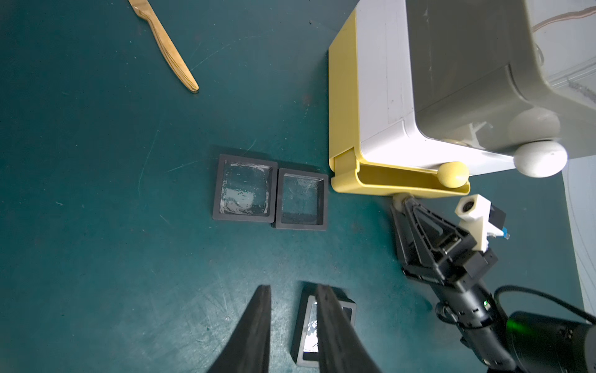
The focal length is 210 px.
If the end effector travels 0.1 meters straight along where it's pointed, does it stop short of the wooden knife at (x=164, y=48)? Yes
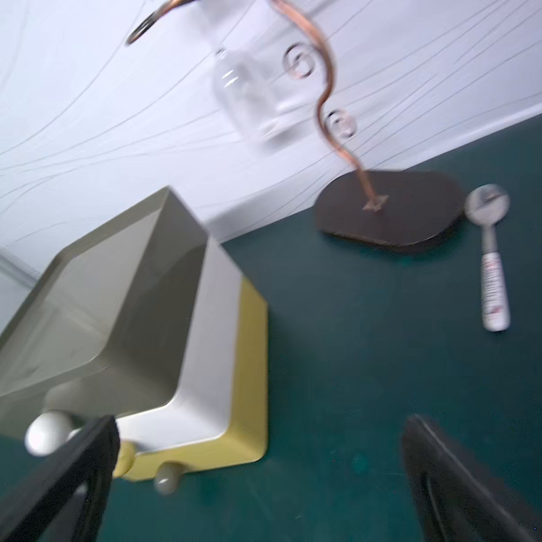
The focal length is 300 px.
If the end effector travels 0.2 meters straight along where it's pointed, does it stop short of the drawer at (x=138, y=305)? No
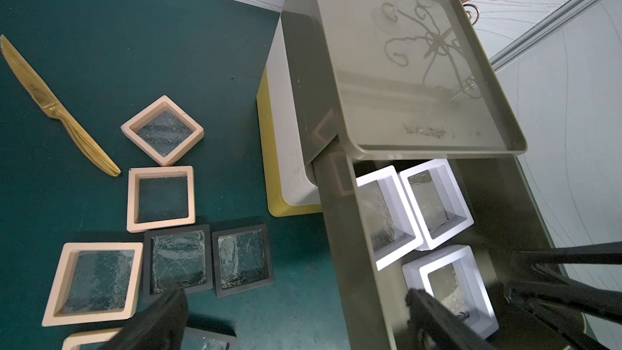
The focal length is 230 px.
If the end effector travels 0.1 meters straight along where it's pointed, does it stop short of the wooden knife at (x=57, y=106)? Yes
